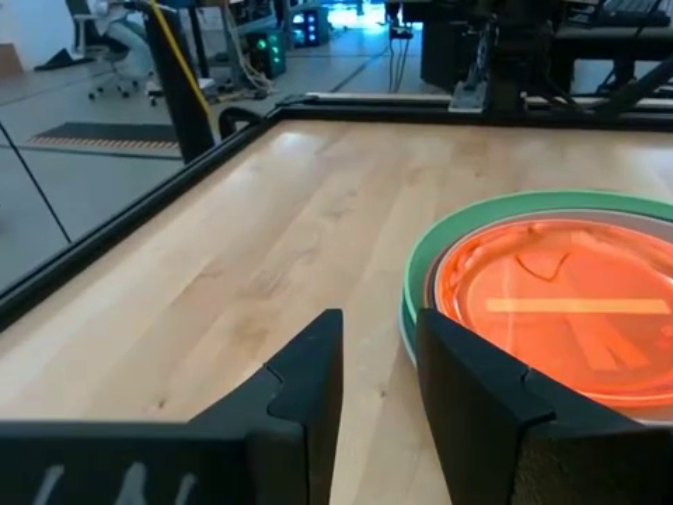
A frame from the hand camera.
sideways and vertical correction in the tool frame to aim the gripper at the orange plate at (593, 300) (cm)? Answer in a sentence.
It's 14.6 centimeters to the right and 6.4 centimeters down in the gripper's frame.

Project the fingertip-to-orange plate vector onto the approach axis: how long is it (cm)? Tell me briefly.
15.5 centimeters in the pointing direction.

